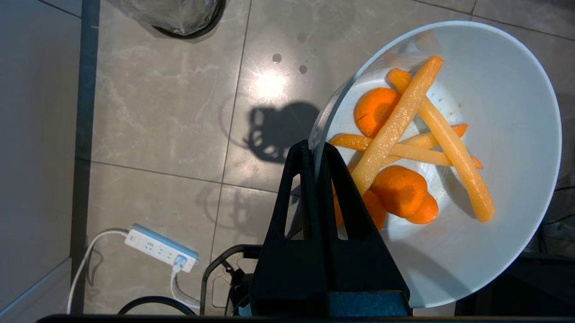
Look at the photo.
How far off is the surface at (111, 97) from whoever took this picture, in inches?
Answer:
30.5 inches
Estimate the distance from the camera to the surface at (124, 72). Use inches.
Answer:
30.2 inches
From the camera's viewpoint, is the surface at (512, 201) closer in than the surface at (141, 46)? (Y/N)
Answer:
Y
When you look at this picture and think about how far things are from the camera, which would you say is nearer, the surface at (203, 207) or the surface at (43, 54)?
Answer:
the surface at (43, 54)
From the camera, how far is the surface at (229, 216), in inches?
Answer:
34.2 inches
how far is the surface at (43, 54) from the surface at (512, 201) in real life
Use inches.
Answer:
29.4 inches
